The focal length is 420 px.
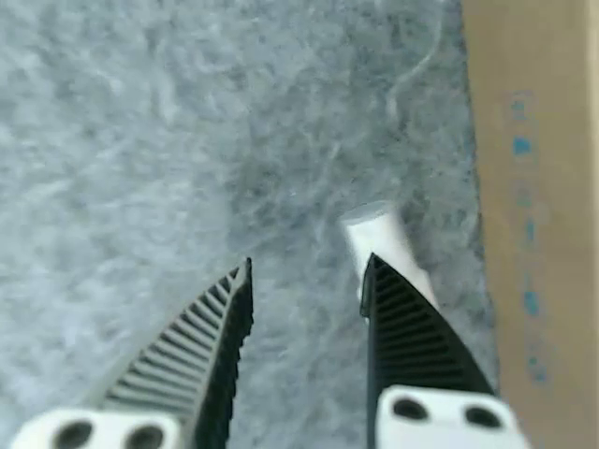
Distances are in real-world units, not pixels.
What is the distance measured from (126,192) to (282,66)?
59 mm

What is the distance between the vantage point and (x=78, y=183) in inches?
4.95

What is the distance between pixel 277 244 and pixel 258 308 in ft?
0.072

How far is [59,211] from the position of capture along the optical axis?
0.417ft

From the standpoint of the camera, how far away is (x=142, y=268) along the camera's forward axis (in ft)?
0.434

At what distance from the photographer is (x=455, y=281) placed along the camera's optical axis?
0.142m

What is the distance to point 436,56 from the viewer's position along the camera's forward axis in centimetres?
12.6

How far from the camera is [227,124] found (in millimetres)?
125

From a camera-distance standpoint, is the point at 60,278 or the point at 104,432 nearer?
the point at 104,432

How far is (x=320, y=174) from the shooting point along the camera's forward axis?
0.427ft

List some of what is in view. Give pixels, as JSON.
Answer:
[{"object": "cardboard box", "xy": [530, 186]}]

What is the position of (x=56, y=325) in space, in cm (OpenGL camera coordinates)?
(-7.5, -3.2, -13.4)

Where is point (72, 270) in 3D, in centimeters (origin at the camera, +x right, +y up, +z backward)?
(-6.8, -1.4, -13.1)

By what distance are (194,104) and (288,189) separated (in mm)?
37

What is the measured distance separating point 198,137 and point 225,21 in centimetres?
3.3

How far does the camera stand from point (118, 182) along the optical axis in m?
0.126

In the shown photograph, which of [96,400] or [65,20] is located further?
[65,20]

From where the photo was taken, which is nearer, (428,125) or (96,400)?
(96,400)
